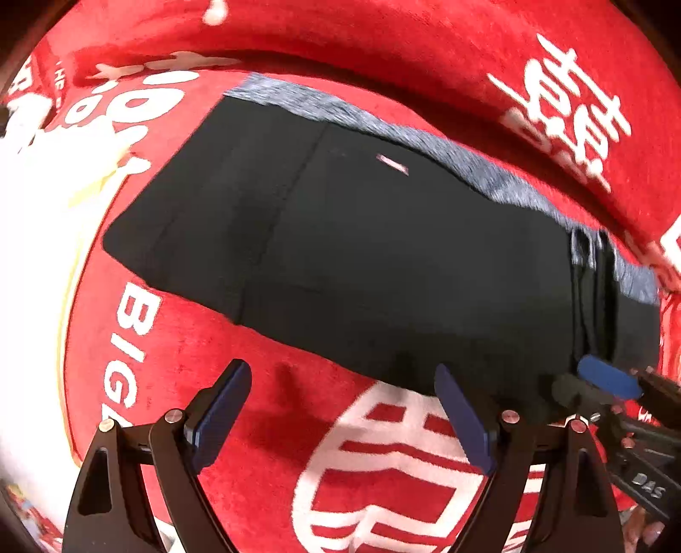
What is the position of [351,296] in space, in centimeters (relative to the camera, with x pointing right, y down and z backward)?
(0.5, 0.4, -14.5)

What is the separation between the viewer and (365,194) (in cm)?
15.8

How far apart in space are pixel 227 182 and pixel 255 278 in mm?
70

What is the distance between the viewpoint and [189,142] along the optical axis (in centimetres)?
16.0

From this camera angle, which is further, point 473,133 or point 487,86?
point 473,133

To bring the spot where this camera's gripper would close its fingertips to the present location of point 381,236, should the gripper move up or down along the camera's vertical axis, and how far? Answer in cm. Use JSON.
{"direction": "up", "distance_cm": 6.6}

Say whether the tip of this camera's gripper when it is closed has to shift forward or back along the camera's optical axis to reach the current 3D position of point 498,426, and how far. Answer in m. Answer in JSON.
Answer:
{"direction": "back", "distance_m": 0.067}

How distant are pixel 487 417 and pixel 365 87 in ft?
0.849

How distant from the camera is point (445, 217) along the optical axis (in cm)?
16.1

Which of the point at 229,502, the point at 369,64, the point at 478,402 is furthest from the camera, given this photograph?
the point at 369,64

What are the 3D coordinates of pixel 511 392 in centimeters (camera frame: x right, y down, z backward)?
(11.4, 7.0, -14.0)

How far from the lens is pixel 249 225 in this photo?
147 mm

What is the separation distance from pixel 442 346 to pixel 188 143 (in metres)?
0.237

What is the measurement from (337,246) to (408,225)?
0.047 meters

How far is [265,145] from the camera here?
0.529 feet

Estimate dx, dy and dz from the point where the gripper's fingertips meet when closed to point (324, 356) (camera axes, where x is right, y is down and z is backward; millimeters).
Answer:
(-9, 2, -8)

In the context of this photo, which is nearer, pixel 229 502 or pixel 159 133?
pixel 229 502

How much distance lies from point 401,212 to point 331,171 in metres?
0.053

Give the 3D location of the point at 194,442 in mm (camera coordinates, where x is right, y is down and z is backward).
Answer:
(-44, 46, -59)

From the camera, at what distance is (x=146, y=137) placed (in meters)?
0.158

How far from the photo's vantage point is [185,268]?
0.452ft

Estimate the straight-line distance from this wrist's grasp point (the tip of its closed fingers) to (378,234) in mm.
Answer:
74

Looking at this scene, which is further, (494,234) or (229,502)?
(494,234)

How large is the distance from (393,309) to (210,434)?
0.366 feet

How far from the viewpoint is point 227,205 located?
147mm

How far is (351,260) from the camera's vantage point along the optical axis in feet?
0.483

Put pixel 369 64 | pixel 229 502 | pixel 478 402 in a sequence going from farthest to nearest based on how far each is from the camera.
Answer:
pixel 369 64
pixel 229 502
pixel 478 402
